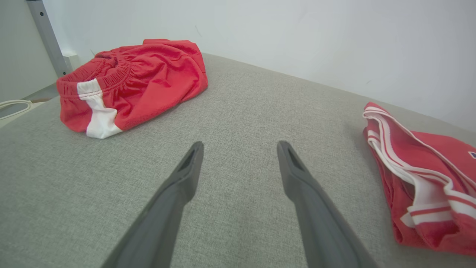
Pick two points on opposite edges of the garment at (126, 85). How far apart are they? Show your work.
Actual size ≈ 21.1 cm
Edge pixels: (61, 110), (202, 58)
Size in pixels = √((202 − 61)² + (110 − 58)²) = 150 px
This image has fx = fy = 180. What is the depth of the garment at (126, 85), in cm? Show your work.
Distance = focal length × actual size ÷ size in pixels = 180 × 21.1 ÷ 150 = 25.3 cm
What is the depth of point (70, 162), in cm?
17.1
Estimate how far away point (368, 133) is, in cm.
22.4
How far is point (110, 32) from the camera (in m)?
0.64
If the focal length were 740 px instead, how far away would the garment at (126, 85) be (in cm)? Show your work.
Distance = focal length × actual size ÷ size in pixels = 740 × 21.1 ÷ 150 = 104.1 cm
